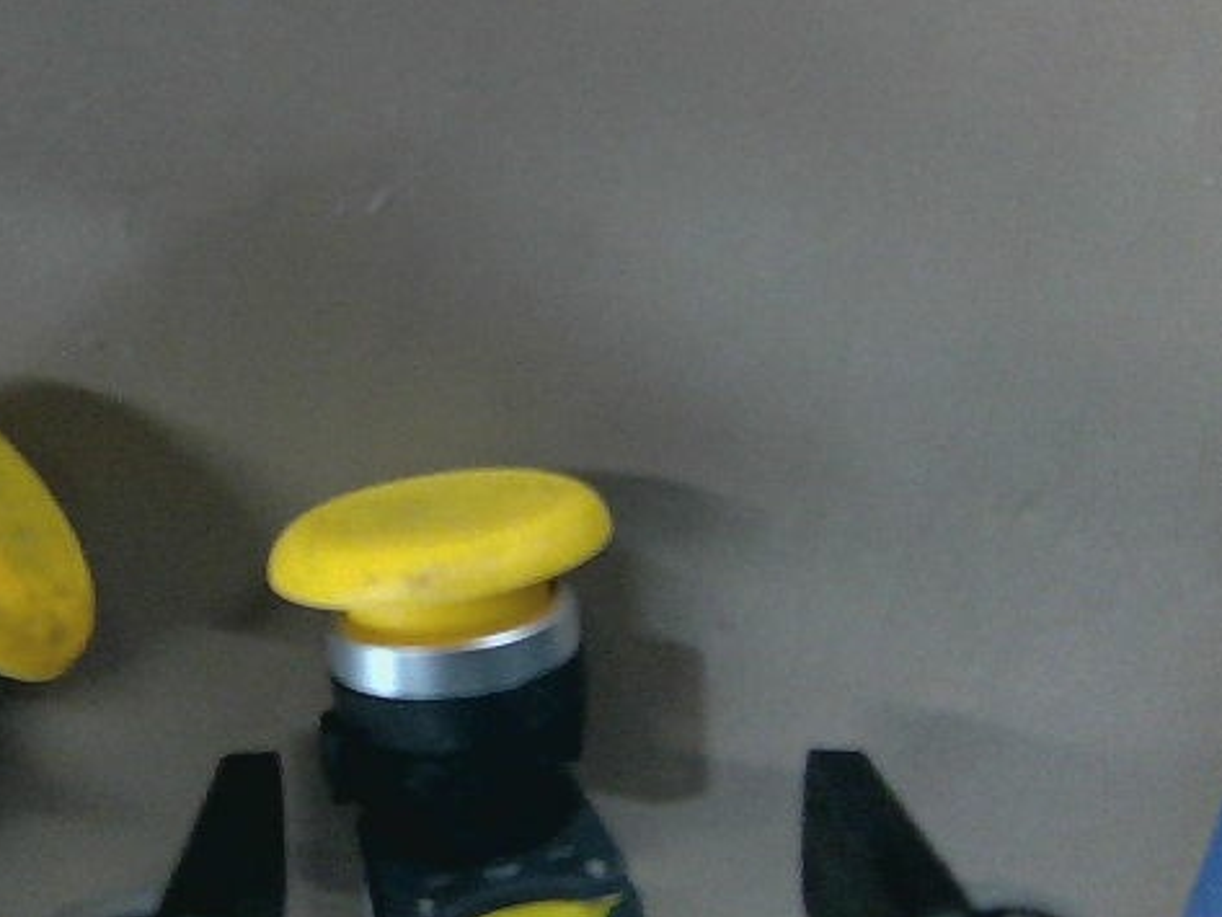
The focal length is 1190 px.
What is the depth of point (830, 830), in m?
0.142
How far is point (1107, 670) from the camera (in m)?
0.178
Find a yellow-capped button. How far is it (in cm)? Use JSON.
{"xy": [440, 556], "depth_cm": 12.7}
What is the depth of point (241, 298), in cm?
15.1
